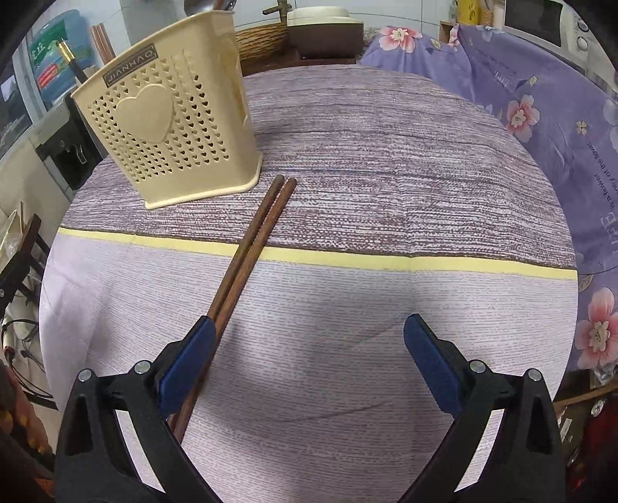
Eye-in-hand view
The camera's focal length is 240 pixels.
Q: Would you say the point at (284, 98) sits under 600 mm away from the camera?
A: yes
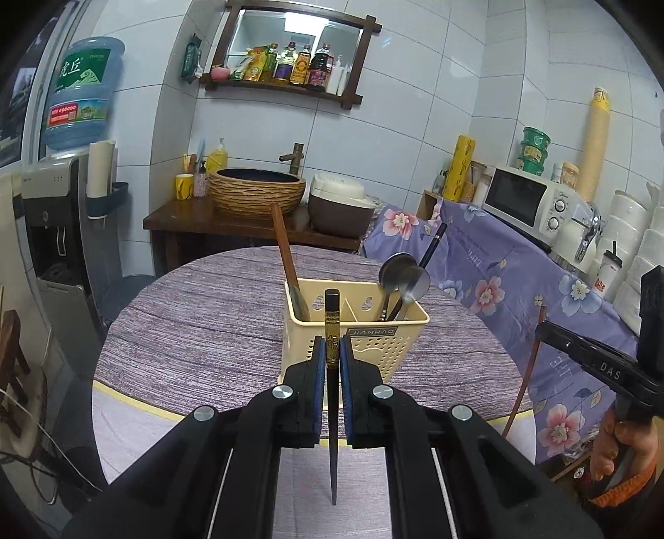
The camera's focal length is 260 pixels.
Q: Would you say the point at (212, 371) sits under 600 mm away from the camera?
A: yes
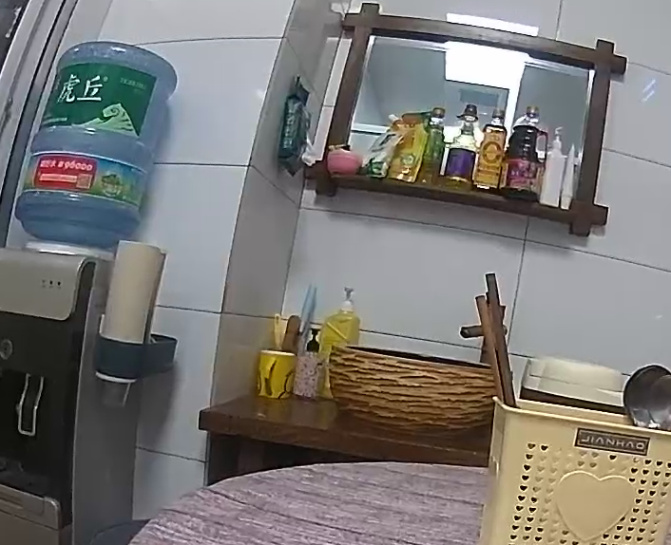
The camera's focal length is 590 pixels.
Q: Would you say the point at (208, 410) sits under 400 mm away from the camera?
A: no
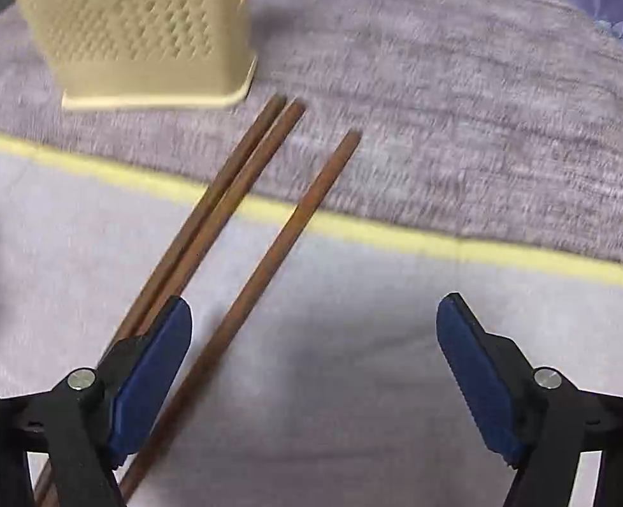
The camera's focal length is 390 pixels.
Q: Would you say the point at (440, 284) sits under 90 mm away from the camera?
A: no
